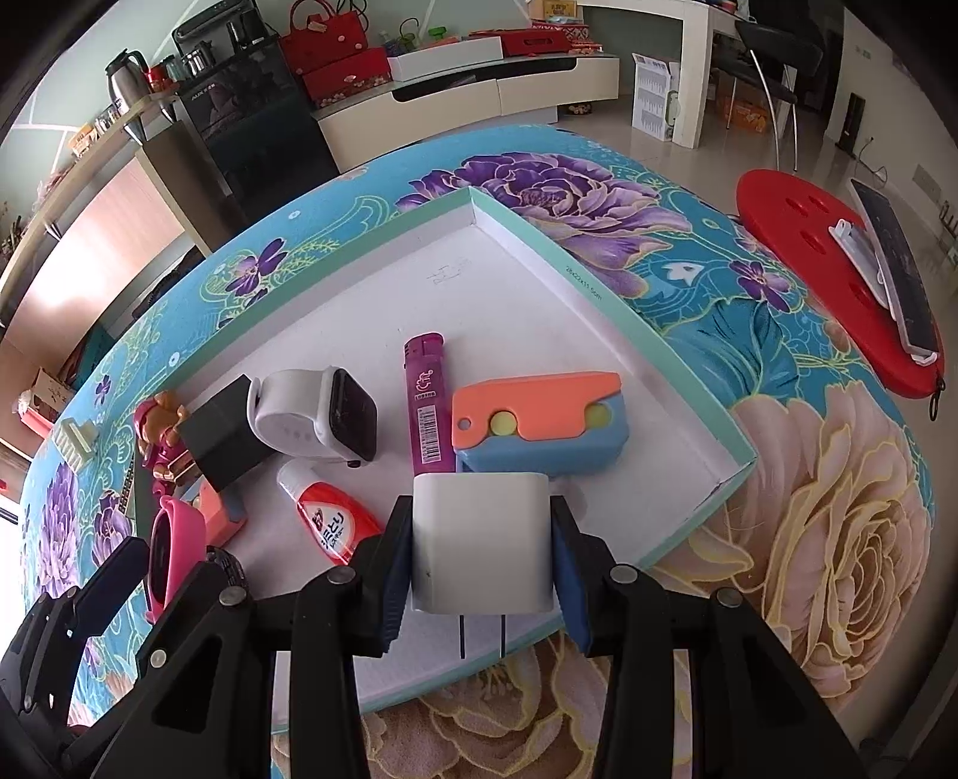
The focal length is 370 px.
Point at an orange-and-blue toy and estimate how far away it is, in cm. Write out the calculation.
Location: (560, 423)
Edge pixels: (452, 433), (626, 419)
Size in the image = √((626 − 452)² + (433 − 419)²) = 175 px
Real size ≈ 6.9 cm
Depth = focal length × real size / size in the image = 370 × 6.9 / 175 = 14.6 cm
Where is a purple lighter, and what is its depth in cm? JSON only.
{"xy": [430, 417], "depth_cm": 16.0}
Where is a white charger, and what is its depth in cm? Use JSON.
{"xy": [480, 528], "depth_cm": 9.8}
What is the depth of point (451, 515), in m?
0.100
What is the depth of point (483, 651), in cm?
12.4
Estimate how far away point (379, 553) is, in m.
0.086
